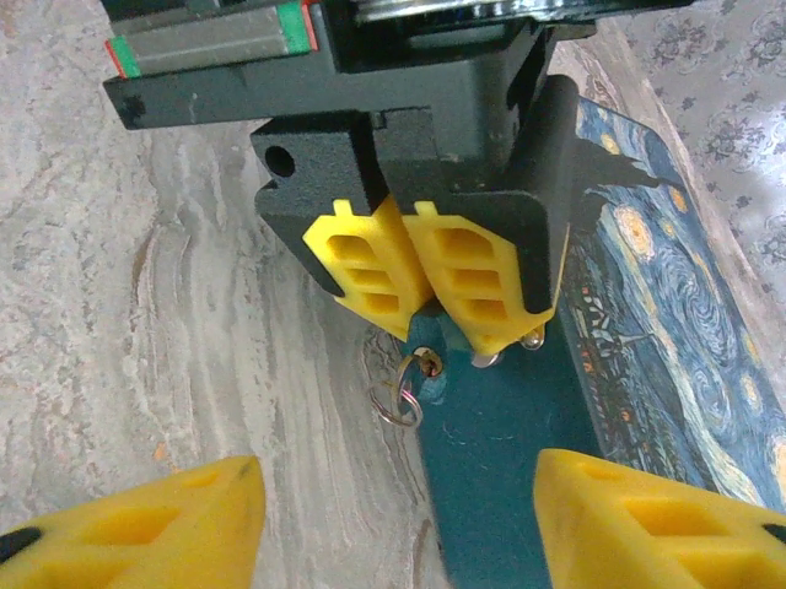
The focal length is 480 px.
### whats the distance to the padlock at pixel (430, 365) from the gripper fingers
Roughly is fine.
about 40 mm

